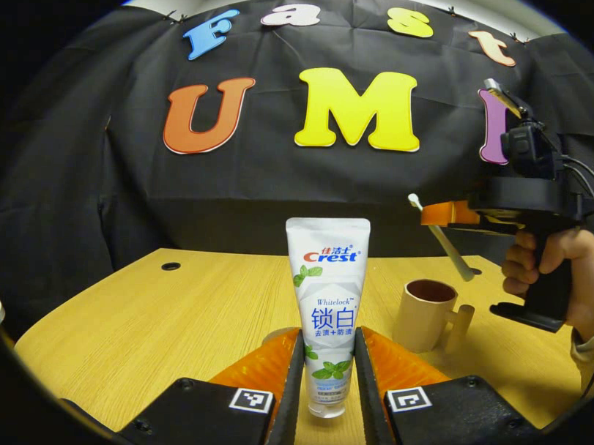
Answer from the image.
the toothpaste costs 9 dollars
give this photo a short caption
a gripper holds up a tube of crest over a wooden table while a hand works a second gripper holding a toothbrush.
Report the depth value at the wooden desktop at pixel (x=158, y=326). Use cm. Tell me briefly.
Approximately 29.1 cm.
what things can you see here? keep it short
toothpaste tube, mug, toothbrush, grippers, table, colorful letters
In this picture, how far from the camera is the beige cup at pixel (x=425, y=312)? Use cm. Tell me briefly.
It's 22.6 cm away.
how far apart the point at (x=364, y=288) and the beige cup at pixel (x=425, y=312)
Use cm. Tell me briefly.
That's roughly 22.7 cm.
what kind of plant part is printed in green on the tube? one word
leaves
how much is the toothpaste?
9 dollars
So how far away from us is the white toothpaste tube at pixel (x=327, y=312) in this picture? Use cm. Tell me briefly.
Maybe 11.0 cm.
